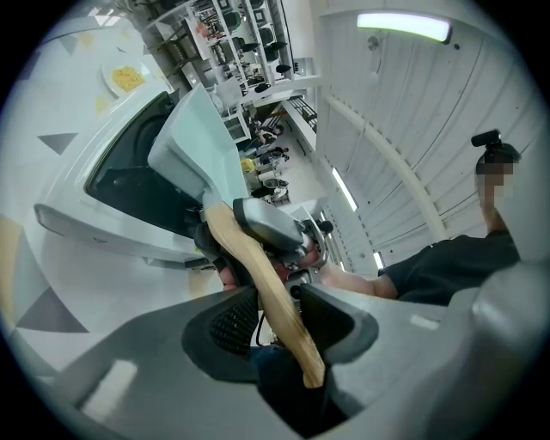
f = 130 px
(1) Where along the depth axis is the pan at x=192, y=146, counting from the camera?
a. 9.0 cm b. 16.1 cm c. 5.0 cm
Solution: b
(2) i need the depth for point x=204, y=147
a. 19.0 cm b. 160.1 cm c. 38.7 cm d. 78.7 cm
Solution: a
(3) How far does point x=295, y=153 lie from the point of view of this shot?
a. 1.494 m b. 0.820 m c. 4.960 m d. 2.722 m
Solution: c
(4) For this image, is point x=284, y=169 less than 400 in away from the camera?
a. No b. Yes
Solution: b
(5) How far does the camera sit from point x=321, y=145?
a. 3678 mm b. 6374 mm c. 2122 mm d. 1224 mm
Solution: a
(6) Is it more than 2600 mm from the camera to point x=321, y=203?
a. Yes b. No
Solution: a
